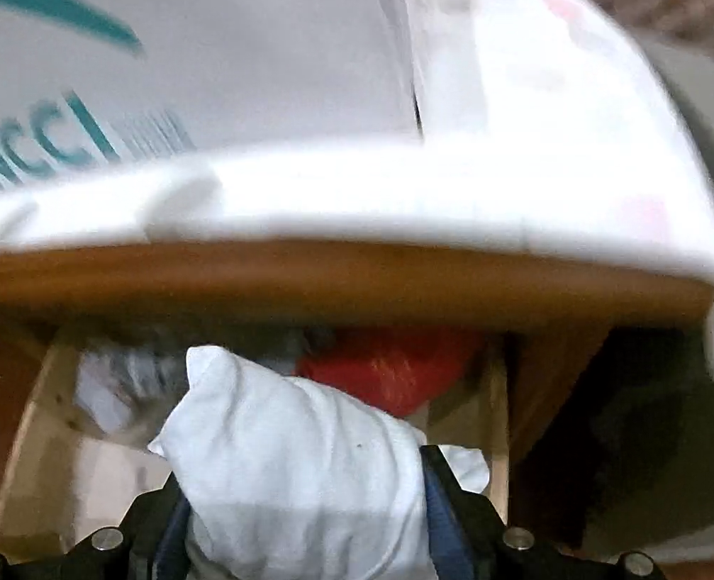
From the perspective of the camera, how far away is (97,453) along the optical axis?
1.047 feet

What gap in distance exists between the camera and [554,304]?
0.373ft

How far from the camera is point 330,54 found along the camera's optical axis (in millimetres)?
122

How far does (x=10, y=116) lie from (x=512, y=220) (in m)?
0.213

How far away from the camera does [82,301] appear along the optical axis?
0.490 feet

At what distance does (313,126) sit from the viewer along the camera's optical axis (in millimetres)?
143

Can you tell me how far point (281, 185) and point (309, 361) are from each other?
0.160 meters

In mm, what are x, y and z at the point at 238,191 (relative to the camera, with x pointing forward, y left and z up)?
(138, 38, 33)

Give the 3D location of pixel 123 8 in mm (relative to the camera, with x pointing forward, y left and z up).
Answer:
(111, 74, 99)

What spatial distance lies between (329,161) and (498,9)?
20.5 centimetres

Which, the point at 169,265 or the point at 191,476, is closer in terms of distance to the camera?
the point at 191,476

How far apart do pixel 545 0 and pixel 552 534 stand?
0.543m

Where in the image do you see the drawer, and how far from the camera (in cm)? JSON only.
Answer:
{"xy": [30, 427], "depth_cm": 27.2}

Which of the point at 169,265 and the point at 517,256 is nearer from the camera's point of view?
the point at 517,256

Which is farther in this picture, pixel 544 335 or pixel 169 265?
pixel 544 335

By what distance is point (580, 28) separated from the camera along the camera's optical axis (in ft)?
0.712

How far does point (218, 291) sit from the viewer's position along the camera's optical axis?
5.29 inches

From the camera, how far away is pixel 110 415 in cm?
31.8
